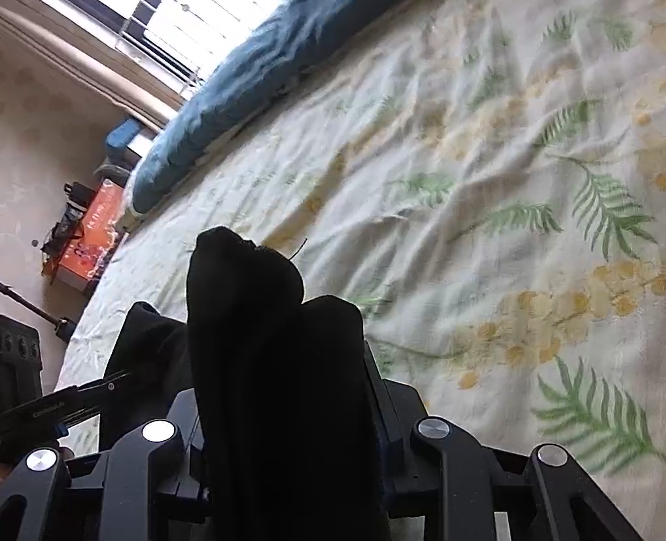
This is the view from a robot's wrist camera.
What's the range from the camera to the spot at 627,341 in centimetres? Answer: 11.5
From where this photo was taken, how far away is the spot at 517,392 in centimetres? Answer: 13.9
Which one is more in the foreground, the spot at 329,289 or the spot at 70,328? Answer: spot at 329,289
